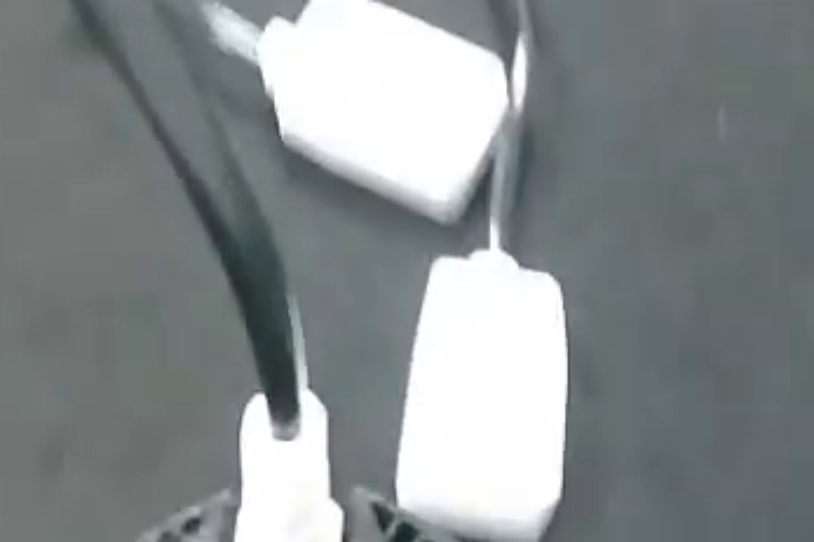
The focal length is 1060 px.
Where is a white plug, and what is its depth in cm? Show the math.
Position in the image: (390, 99)
Opposite edges: (309, 158), (381, 3)
Apparent size = sqrt((381 - 309)^2 + (158 - 3)^2) = 171 px
True size: about 4.2 cm
Distance from the camera = focal length * true size / apparent size = 1060 * 4.2 / 171 = 26.0 cm
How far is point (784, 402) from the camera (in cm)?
23.5
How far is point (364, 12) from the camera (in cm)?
26.4
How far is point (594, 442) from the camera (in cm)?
22.8
